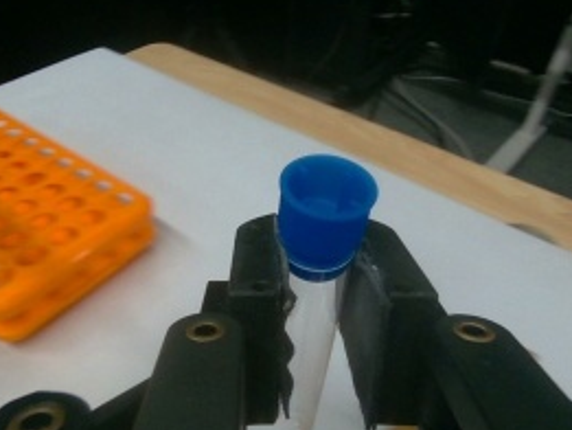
farther from viewpoint the spot at (430, 345) vs the spot at (345, 413): the spot at (345, 413)
range to the blue cap at (327, 205): 7.9 centimeters
depth to the spot at (58, 284): 27.7 centimeters
distance from the spot at (23, 218) to the spot at (345, 413): 23.5 centimeters
the spot at (23, 218) camera range: 30.3 centimeters
